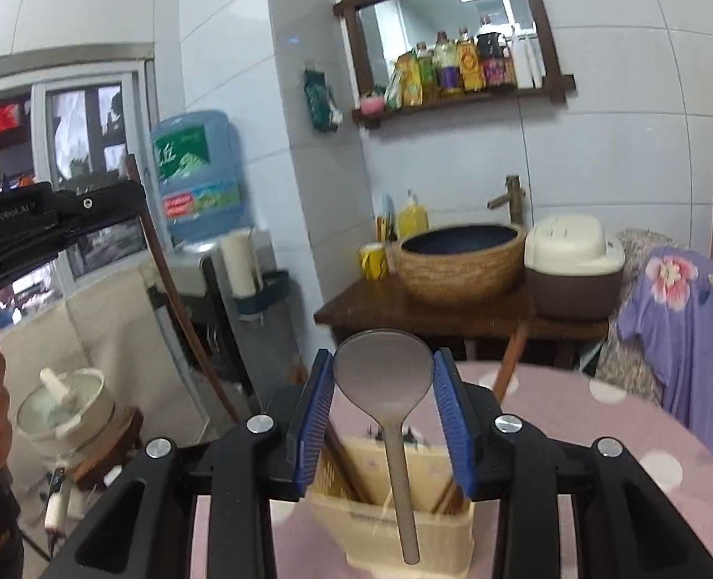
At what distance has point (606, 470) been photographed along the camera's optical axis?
5.5 cm

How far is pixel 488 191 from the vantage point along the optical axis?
3.541 ft

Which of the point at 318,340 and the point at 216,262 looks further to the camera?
the point at 318,340

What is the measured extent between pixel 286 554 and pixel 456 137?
1191mm

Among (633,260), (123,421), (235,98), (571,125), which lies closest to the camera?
(123,421)

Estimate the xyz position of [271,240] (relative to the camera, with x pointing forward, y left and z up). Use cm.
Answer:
(109.8, 27.8, 15.5)

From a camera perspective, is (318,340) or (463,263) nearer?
(463,263)

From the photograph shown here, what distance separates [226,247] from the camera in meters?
0.876

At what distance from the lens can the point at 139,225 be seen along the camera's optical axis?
1.059 m

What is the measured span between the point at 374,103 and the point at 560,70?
2.096ft

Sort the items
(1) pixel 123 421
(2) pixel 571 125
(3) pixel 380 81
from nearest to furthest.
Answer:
(1) pixel 123 421
(2) pixel 571 125
(3) pixel 380 81

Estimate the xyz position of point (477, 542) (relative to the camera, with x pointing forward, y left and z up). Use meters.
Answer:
(0.292, -0.126, -0.284)

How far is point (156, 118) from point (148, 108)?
0.176ft

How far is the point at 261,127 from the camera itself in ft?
3.108

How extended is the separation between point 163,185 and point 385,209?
0.793 m

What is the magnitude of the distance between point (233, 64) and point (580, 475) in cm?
123.3

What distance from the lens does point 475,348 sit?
1.042 metres

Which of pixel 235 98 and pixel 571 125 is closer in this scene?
pixel 571 125

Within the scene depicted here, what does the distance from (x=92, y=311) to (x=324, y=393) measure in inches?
44.08

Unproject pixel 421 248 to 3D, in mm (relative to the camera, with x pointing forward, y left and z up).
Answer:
(1063, -202, 126)

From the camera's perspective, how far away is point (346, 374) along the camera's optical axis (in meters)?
0.128

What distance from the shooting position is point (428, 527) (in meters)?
0.209

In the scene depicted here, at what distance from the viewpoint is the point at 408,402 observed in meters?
0.122
